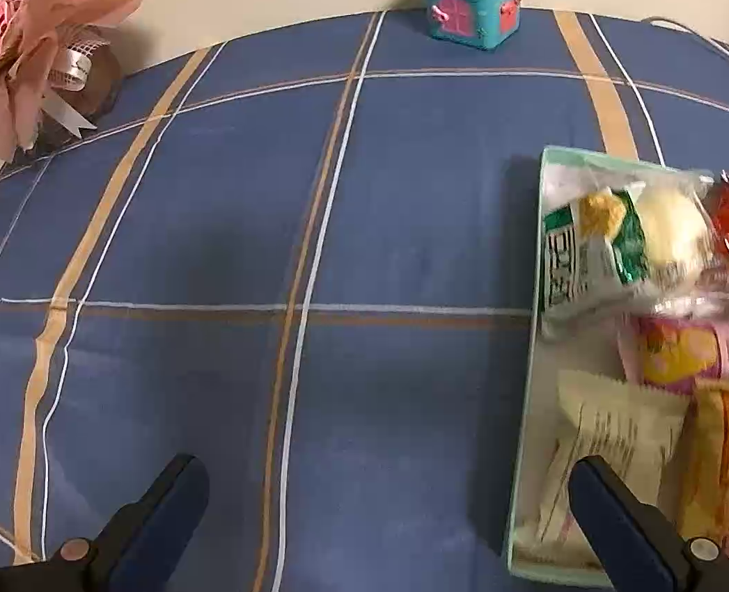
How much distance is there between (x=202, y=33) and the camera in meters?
0.457

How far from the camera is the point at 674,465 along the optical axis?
5.77 inches

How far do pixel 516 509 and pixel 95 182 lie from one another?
46.5 cm

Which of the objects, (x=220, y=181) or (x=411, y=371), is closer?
(x=411, y=371)

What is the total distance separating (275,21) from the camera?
445 millimetres

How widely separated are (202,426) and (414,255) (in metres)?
0.159

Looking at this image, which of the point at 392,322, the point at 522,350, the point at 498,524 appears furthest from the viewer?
the point at 392,322

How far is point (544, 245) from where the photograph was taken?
0.701ft

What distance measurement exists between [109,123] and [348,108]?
33.2 cm

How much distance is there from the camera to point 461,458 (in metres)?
0.192

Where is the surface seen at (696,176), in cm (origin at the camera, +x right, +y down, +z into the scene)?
(20.5, -8.1, 20.1)

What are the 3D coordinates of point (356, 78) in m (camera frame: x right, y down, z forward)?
(-0.009, -0.195, 0.349)

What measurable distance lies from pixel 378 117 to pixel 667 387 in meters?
0.272

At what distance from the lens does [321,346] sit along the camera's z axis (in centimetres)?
23.6

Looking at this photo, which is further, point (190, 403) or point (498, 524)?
point (190, 403)

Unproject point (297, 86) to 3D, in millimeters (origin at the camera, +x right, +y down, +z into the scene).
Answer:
(-63, -196, 362)

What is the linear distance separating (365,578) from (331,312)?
14.5 centimetres

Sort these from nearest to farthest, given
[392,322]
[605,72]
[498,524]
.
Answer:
[498,524] → [392,322] → [605,72]

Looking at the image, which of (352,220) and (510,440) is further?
(352,220)

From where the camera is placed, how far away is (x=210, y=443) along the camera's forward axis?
22.1cm

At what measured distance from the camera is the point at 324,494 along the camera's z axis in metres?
0.196

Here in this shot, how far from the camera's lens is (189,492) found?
0.091 m

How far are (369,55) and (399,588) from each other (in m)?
0.421
